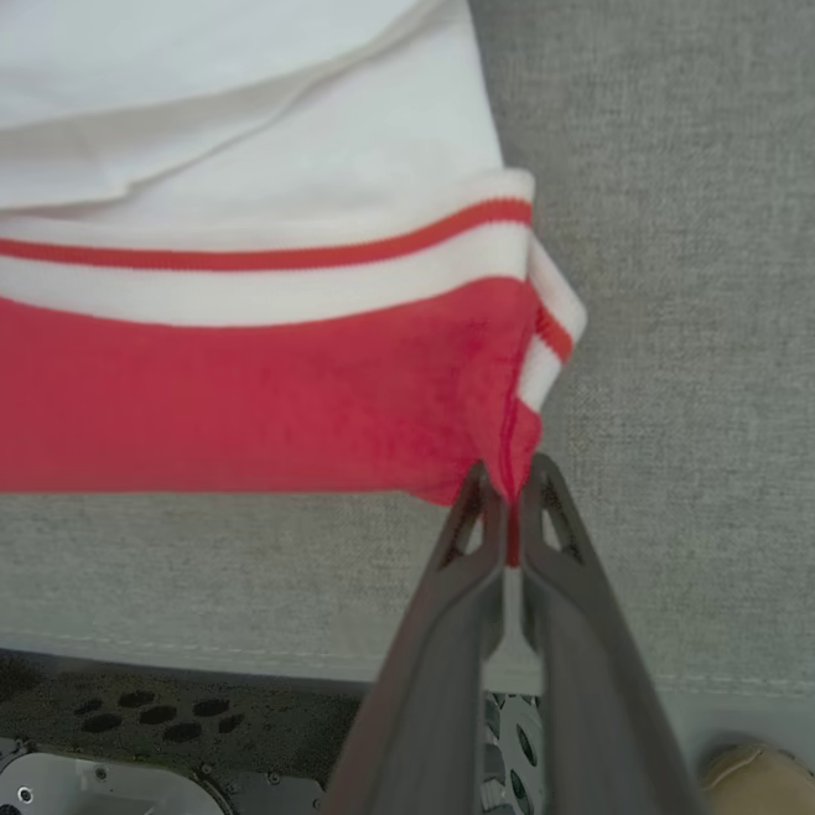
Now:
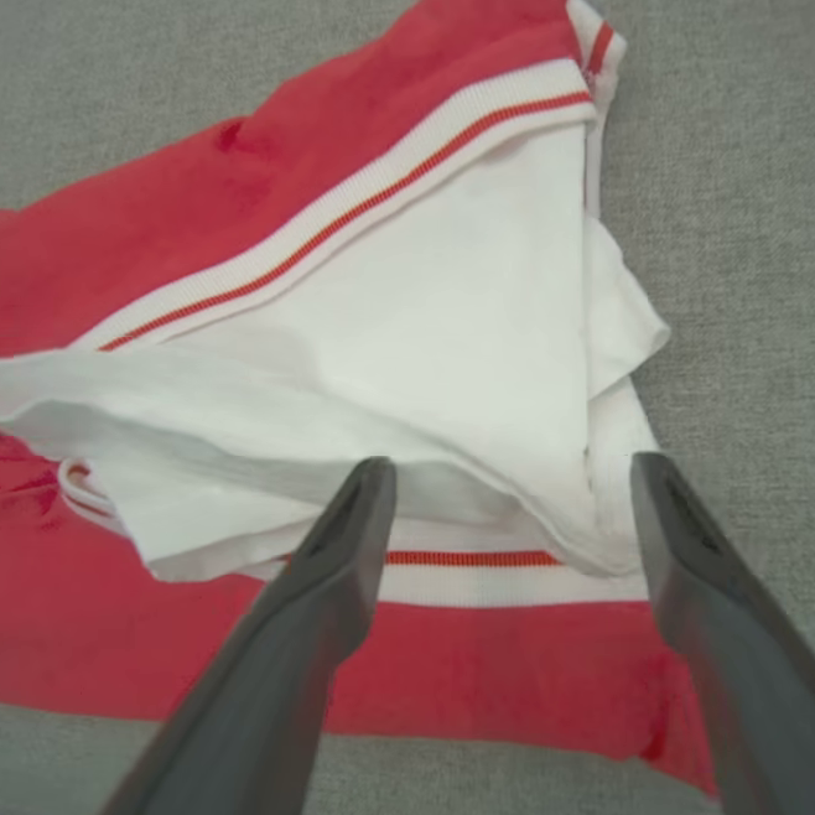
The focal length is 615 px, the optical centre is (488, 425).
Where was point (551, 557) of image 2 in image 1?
moved
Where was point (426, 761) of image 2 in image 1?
[213, 531]
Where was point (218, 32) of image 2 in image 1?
out of view
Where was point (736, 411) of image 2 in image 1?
[528, 132]
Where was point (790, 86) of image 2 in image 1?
out of view
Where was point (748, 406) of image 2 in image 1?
[542, 126]
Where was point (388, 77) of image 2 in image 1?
out of view
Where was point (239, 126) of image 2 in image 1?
out of view
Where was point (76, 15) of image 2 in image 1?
out of view
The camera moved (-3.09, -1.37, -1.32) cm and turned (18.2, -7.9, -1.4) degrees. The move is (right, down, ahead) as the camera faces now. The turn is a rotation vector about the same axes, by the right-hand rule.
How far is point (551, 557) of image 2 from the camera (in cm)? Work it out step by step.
In image 1: it moved, so can't triangulate
Depth by eye ≈ 14.1 cm
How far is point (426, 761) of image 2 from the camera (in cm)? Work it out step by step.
In image 1: (213, 531)
Lens distortion: small
Without the rotation = (213, 531) rotated by (-18.2, 7.9, 1.4) degrees = (281, 733)
Parallax in x = 281 - 426 = -145 px
Pixels from centre = 281 - 488 = -207 px
Depth = (focal length * move right - pixels from centre * move ahead) / parallax = (615 * (-3.09) - (-207) * (-1.32)) / (-145) = (-1900.35 - 273.24) / (-145) = -2173.59 / (-145) = 15.0 cm
